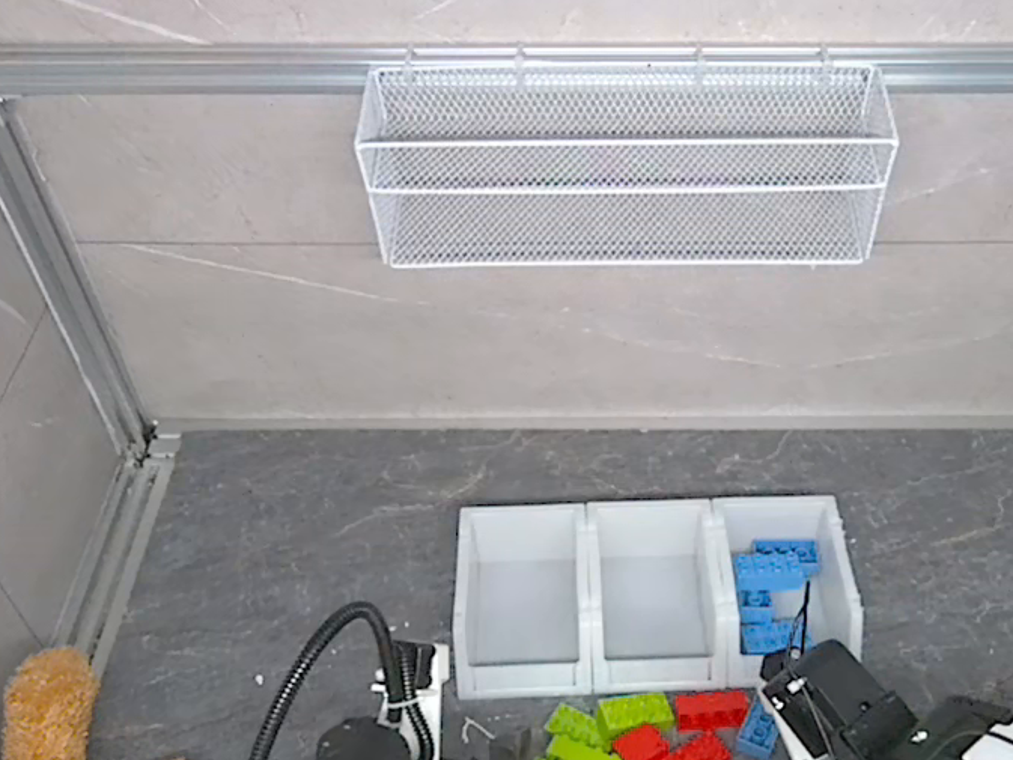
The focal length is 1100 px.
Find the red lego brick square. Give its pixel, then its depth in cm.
(640, 750), 95.2 cm
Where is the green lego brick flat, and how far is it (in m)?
(565, 723), 0.989 m
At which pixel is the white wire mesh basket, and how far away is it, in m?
(620, 196), 1.007 m
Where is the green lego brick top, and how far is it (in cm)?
(616, 715), 96.5 cm
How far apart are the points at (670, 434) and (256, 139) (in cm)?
52.0
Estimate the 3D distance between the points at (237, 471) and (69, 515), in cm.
17.9
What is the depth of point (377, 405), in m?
1.251
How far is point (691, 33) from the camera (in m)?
0.930
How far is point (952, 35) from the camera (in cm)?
93.1
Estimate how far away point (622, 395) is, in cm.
123.7
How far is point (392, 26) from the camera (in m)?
0.919
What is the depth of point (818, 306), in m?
1.147
